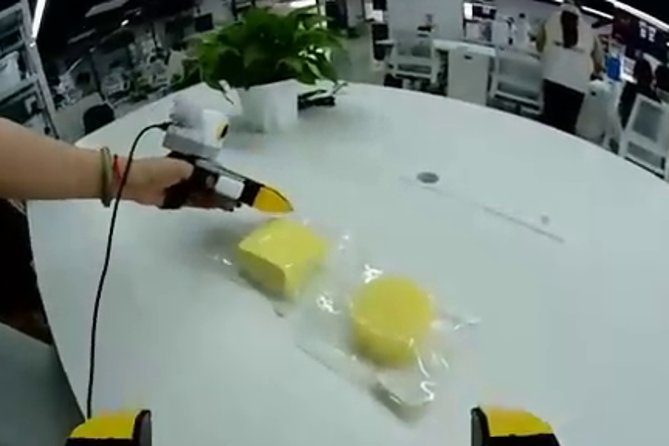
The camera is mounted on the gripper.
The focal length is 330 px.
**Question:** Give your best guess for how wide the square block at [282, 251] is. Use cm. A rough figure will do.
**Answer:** 10 cm

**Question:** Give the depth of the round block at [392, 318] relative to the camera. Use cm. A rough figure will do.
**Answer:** 28 cm

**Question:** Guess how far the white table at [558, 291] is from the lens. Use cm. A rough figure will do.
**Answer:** 32 cm

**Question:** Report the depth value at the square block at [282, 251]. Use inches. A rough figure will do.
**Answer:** 14 in

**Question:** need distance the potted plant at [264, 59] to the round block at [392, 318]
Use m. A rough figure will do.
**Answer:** 0.64 m

